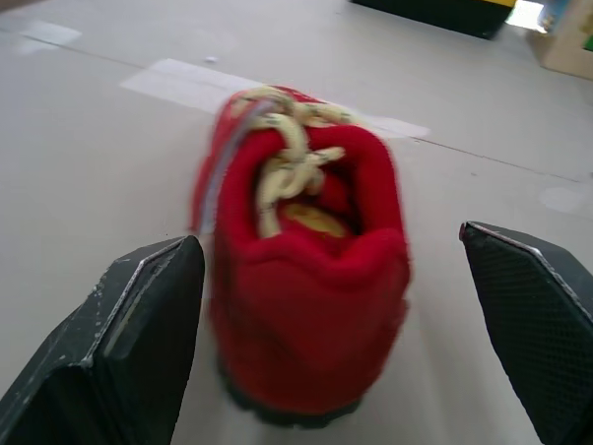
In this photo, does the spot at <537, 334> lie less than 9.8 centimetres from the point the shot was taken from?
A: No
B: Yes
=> B
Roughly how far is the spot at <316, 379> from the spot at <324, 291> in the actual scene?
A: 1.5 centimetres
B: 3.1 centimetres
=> B
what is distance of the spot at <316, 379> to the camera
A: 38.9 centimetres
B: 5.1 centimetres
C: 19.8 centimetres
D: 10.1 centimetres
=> D
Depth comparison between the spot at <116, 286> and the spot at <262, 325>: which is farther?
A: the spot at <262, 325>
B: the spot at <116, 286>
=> A
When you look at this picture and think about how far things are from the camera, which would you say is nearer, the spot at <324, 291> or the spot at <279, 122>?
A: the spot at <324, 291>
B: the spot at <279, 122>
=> A
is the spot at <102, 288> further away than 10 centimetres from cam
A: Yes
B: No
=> B
